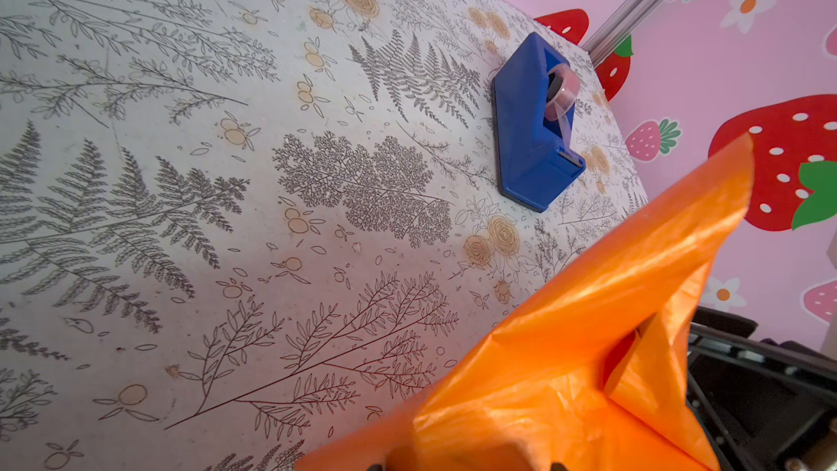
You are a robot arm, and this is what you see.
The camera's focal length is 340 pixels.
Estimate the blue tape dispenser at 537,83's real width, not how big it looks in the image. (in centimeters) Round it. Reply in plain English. The real-world width of the blue tape dispenser at 537,83 is close to 8 cm.
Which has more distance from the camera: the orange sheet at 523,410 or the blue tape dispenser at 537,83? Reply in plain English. Depth comparison of the blue tape dispenser at 537,83 and the orange sheet at 523,410: the farther is the blue tape dispenser.
